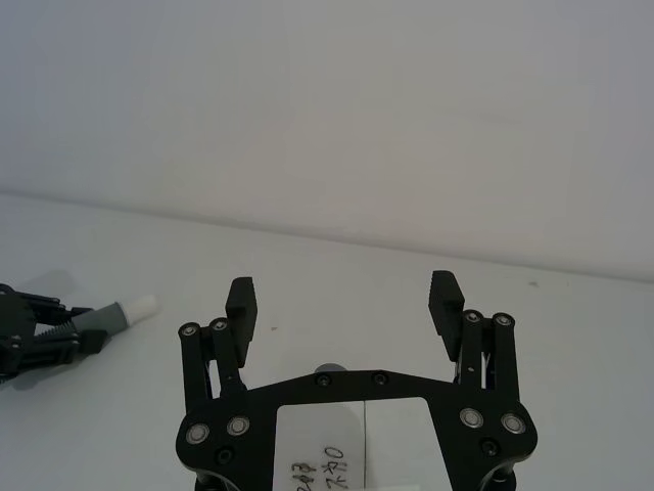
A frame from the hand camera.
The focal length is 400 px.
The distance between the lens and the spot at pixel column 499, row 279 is 449 mm.
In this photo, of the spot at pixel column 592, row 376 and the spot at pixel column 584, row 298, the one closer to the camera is the spot at pixel column 592, row 376.
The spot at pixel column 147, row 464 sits 263 mm from the camera.
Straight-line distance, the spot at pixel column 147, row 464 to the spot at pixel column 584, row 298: 431 mm.
